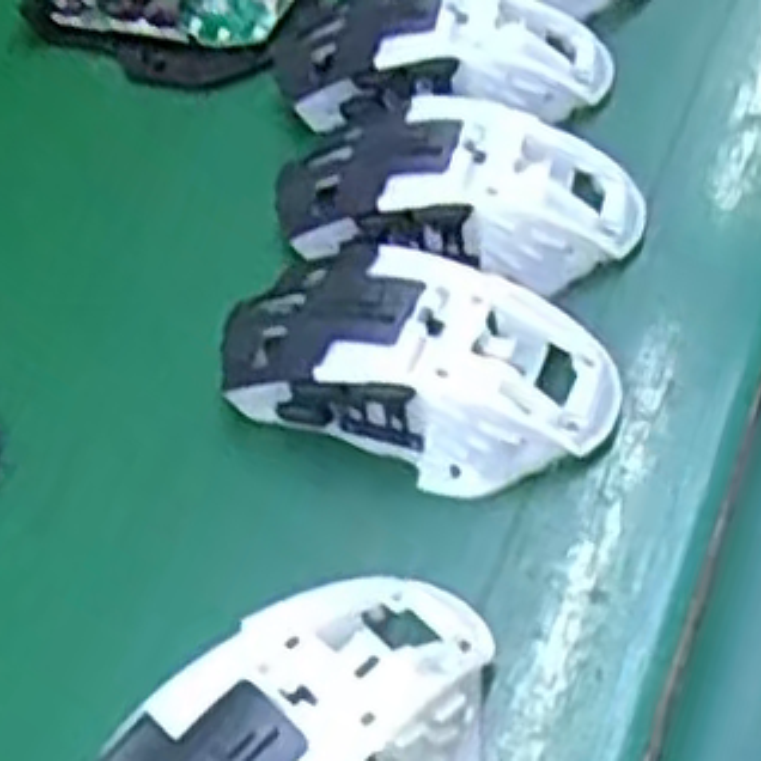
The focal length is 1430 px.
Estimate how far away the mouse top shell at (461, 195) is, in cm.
45.8
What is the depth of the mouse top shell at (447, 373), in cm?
41.7
